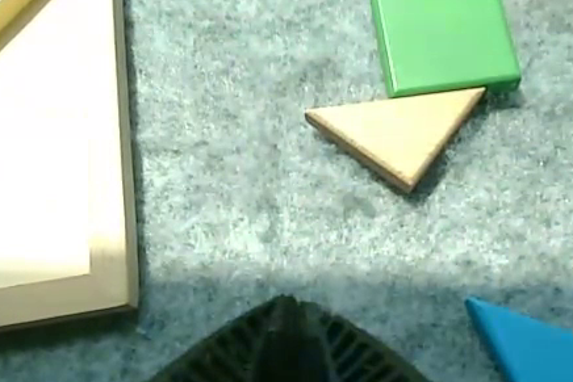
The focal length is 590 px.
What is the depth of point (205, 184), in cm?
16.2
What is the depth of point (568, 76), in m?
0.168
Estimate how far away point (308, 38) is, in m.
0.174
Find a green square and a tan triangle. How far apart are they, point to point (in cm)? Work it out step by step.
Green square: at (443, 28), depth ≈ 16.3 cm
Tan triangle: at (396, 135), depth ≈ 15.4 cm
Gap in the image plane ≈ 3.3 cm
Depth gap = 16.3 - 15.4 = 0.9 cm
Straight-line distance = √(gap in the image plane² + depth gap²) = √(3.3² + 0.9²) = 3.4 cm
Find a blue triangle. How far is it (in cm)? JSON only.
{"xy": [563, 376], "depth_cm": 13.7}
